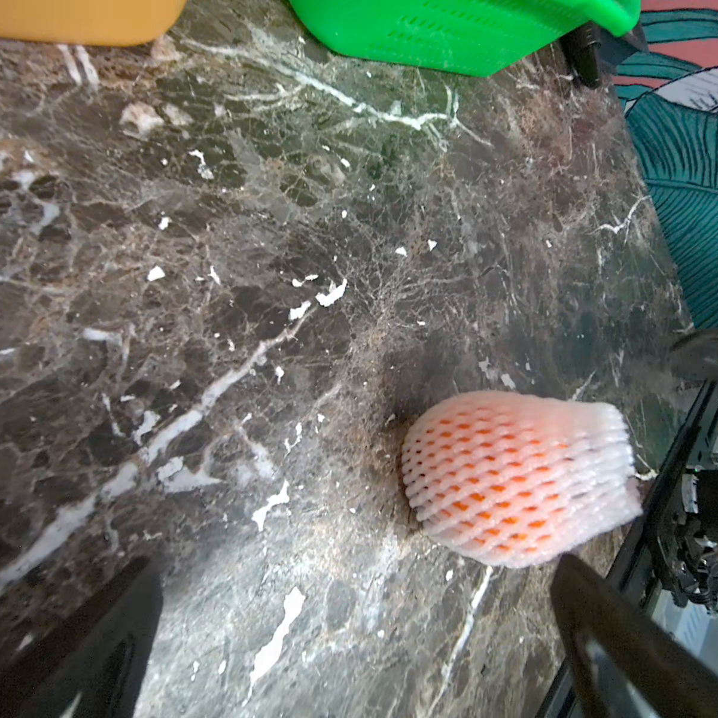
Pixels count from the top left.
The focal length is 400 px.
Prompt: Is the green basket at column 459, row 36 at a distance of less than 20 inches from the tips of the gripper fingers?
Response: Yes

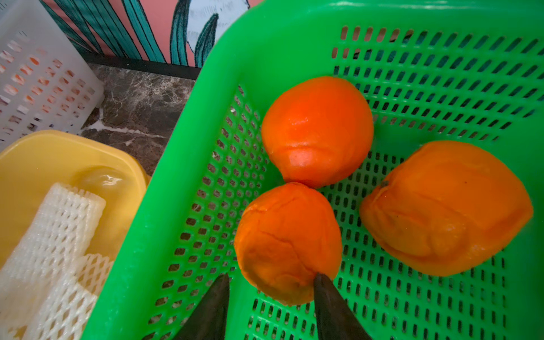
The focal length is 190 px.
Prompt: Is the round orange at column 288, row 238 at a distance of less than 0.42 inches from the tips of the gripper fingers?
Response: No

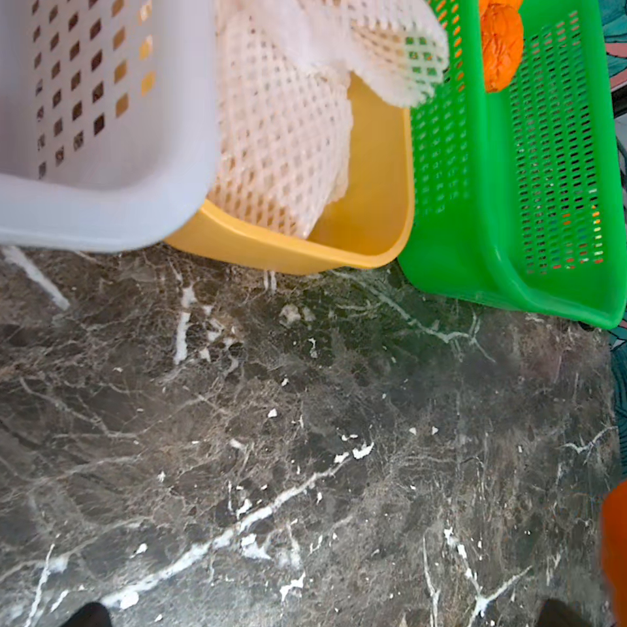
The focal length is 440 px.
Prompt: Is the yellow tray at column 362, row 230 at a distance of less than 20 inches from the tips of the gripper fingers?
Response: Yes

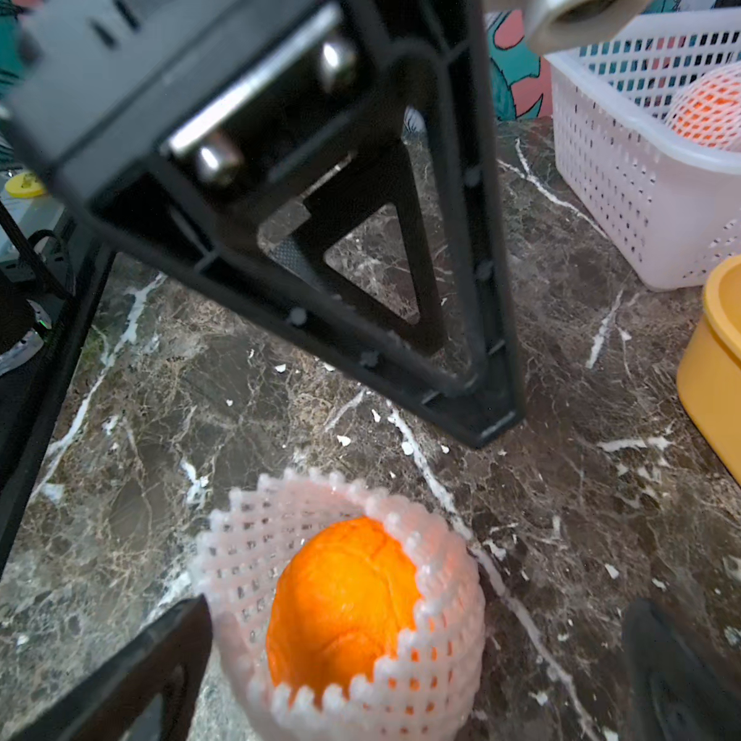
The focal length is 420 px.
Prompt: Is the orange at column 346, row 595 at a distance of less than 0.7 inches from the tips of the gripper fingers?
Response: No

